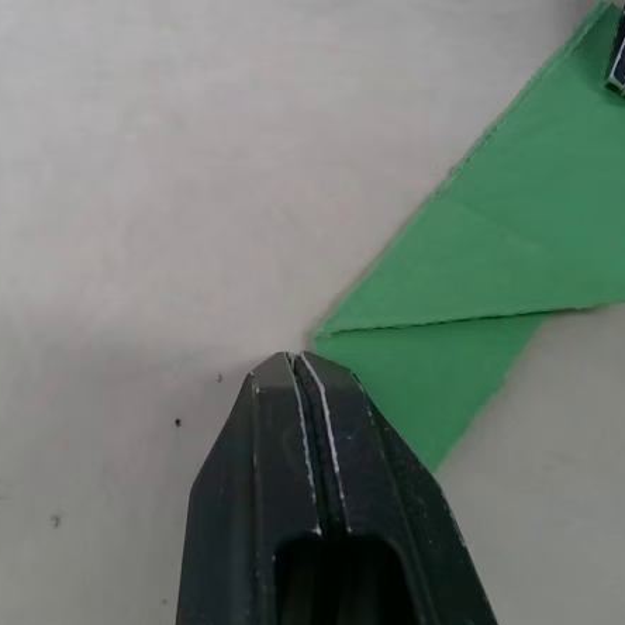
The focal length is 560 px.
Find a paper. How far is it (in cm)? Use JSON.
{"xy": [569, 204], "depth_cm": 11.6}
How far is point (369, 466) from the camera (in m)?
0.06
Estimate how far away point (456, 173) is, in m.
0.12
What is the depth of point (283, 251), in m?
0.11
